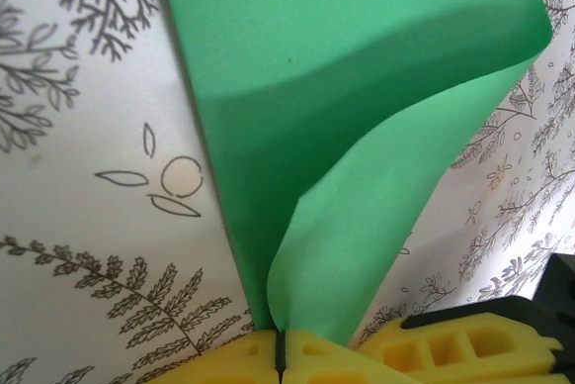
**Question:** Should the end effector go left or right so it's aligned with the green paper at column 348, row 118?
A) left
B) right
**Answer:** B) right

**Question:** How big a vertical shift, in the end effector's frame, aims the gripper at the green paper at column 348, row 118?
A) up 53 mm
B) down 53 mm
**Answer:** A) up 53 mm

**Question:** How far ahead of your fingertips is the green paper at column 348, row 118, counting only the way the gripper faces?
**Answer:** 12 mm

